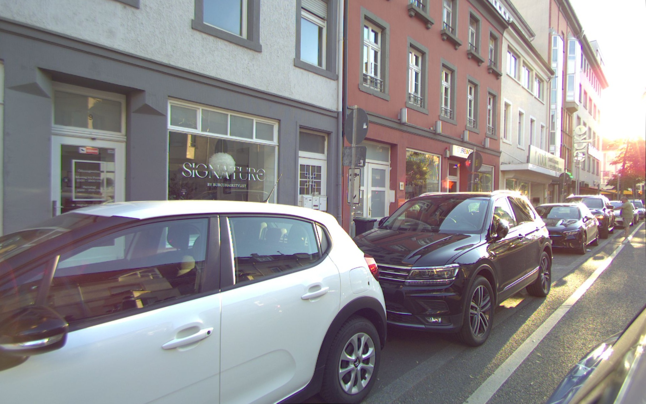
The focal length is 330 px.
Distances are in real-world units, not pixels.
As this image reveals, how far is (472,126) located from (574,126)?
21825mm

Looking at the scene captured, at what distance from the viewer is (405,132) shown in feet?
35.3

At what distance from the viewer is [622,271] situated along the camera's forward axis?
7.07m

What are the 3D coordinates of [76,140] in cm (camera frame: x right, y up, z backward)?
(-382, 87, -527)

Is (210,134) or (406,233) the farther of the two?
(210,134)

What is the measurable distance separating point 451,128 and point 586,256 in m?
6.05

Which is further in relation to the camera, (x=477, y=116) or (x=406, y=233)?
(x=477, y=116)

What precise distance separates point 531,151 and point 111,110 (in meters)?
17.6

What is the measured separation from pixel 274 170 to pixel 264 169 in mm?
483

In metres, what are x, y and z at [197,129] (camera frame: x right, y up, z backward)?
(-2.23, 1.21, -6.14)

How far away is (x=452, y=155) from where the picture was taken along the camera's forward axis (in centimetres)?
1361

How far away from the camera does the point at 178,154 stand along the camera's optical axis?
1109 cm

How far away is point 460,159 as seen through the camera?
14743 mm

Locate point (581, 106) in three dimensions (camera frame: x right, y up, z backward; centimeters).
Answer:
(2489, 830, -3158)

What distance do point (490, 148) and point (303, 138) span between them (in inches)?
412

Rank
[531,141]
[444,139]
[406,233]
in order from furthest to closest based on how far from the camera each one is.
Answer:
[531,141] > [444,139] > [406,233]

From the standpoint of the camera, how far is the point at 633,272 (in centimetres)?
695

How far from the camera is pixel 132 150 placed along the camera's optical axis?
549 centimetres

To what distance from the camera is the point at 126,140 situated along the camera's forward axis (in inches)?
225

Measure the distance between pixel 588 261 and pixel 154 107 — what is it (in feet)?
33.6

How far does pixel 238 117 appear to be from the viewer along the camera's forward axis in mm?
6970

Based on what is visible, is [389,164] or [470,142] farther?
[470,142]

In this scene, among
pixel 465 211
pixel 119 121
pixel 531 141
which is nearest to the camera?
pixel 119 121
